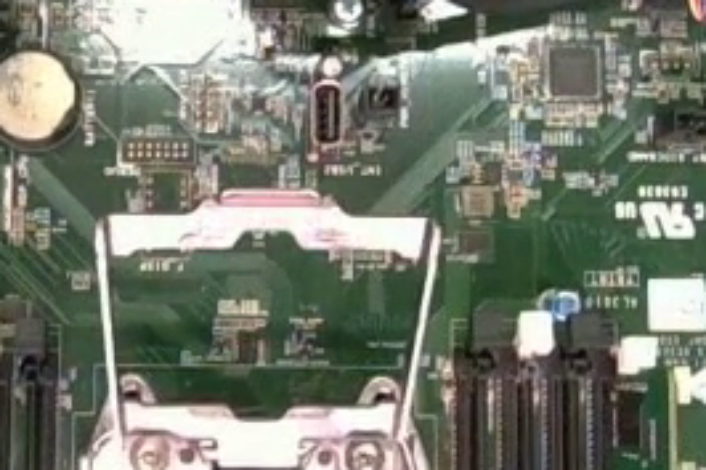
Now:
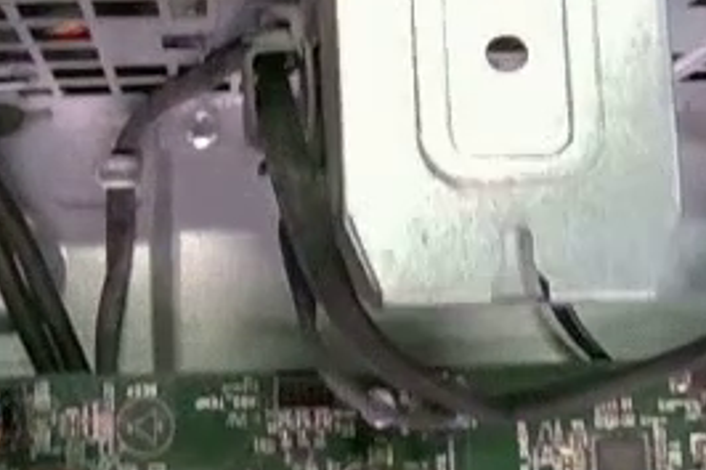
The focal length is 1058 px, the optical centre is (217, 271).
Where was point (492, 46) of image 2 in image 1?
out of view
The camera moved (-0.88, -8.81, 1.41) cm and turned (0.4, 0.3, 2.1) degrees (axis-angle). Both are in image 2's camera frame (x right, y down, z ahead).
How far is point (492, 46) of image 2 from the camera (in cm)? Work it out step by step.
Same point in image 1: out of view, so can't triangulate
Depth ≈ 15.2 cm
